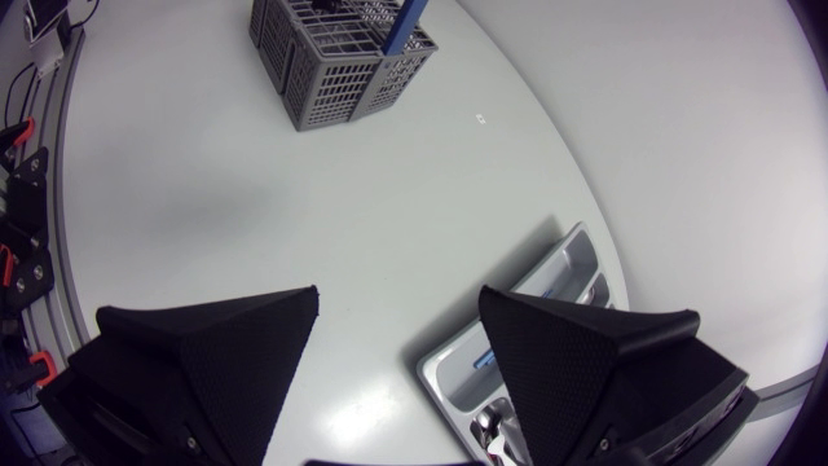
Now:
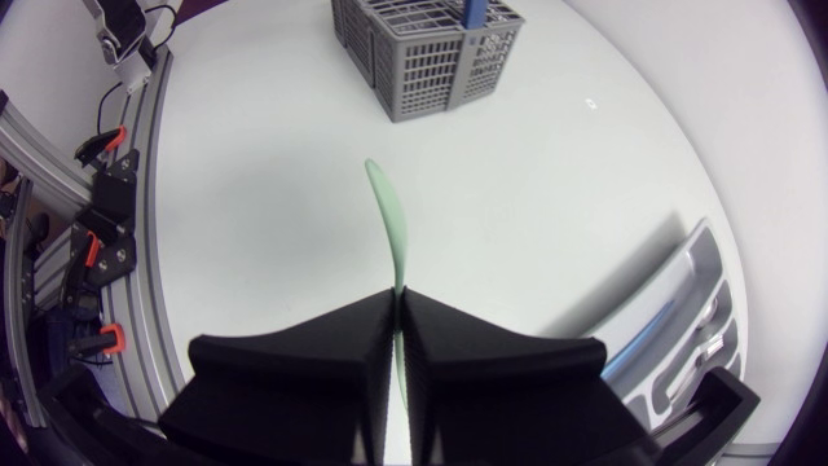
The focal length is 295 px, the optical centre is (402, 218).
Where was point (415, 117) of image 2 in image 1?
[319, 127]
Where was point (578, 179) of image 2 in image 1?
[464, 189]
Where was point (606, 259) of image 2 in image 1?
[487, 259]
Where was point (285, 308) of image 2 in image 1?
hidden
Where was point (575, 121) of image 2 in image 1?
[464, 135]
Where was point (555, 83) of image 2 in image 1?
[450, 98]
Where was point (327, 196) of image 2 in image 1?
[237, 204]
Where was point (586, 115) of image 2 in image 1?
[475, 130]
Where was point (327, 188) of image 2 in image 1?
[237, 196]
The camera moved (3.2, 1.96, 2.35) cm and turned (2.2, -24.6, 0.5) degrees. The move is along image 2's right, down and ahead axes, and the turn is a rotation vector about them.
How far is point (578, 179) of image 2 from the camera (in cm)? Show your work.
Same point in image 1: (464, 189)
Lens distortion: too large to triangulate
Depth by eye ≈ 30.4 cm
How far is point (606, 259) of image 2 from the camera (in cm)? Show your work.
Same point in image 1: (487, 259)
Lens distortion: too large to triangulate
Depth by eye ≈ 26.9 cm
